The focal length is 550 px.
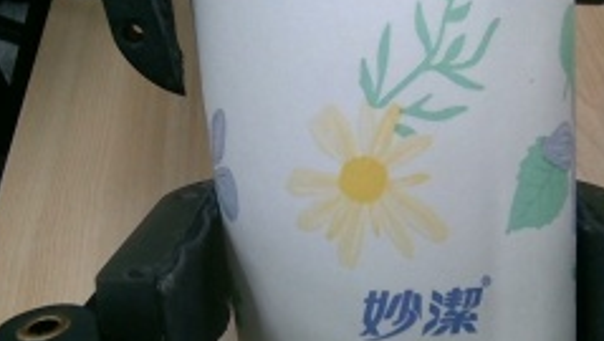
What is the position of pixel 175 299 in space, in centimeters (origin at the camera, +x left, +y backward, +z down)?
(1.6, -7.1, 1.7)

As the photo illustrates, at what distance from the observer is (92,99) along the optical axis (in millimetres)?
278

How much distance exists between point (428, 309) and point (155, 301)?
3.5 centimetres

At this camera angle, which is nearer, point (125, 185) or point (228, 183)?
point (228, 183)

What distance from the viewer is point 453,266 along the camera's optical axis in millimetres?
72

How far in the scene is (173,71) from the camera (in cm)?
9.7

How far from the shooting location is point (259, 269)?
0.081 m

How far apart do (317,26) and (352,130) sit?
0.046ft

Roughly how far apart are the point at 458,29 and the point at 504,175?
2.0cm

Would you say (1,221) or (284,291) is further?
(1,221)

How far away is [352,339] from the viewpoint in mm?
75

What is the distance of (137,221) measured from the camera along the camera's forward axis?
0.228m

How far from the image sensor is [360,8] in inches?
2.71

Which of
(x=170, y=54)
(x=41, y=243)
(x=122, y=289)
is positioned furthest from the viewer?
(x=41, y=243)

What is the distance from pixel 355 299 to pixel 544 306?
0.028 m

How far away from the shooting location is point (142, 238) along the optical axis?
0.261ft

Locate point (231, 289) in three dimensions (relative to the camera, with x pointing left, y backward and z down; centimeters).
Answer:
(1.1, -9.0, 1.9)

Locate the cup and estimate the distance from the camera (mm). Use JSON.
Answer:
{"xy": [377, 200], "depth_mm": 72}
